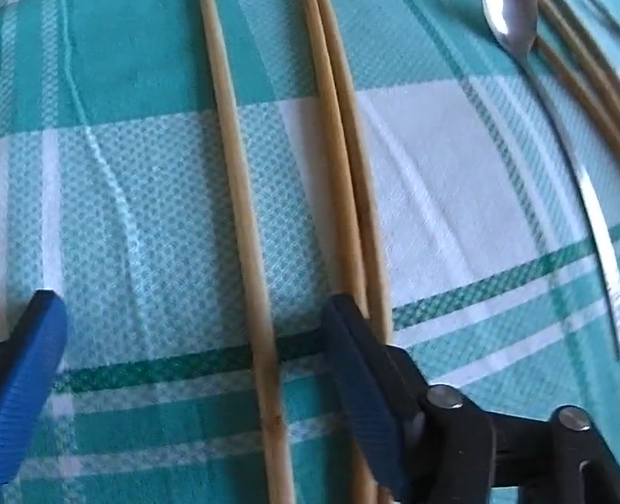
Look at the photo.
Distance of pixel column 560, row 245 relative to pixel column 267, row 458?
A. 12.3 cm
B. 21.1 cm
A

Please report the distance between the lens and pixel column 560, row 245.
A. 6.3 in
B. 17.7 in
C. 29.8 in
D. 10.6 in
A

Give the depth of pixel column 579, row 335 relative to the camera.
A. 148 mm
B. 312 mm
A

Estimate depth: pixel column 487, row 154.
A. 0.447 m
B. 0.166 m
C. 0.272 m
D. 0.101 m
B

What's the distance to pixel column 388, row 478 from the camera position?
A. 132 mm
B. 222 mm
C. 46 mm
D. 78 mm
D

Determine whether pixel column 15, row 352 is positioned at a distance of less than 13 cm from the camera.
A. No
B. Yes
B

